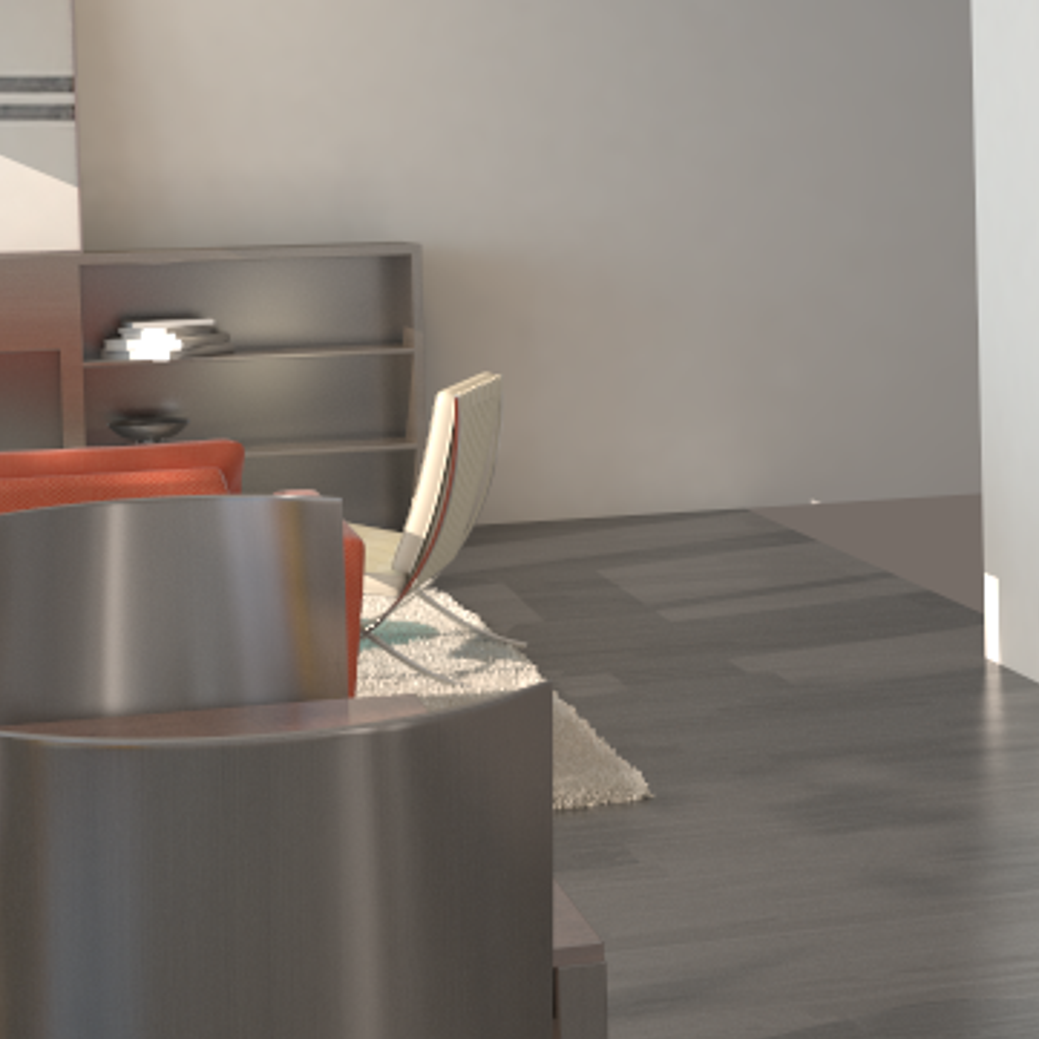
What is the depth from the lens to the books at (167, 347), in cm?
954.2
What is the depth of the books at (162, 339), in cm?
954.0
